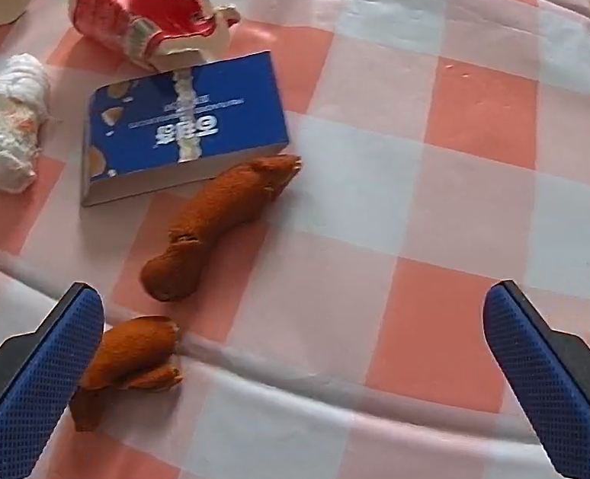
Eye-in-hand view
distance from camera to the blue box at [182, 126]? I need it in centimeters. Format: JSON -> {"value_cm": 20.2}
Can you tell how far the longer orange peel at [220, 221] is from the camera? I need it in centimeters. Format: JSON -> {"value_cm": 18.8}
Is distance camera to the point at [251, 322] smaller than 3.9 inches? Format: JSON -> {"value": false}
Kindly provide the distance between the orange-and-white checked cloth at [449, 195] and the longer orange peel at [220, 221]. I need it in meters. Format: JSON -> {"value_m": 0.100}
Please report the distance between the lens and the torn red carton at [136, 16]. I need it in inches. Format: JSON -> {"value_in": 7.9}
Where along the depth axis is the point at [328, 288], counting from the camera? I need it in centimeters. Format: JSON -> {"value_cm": 19.1}
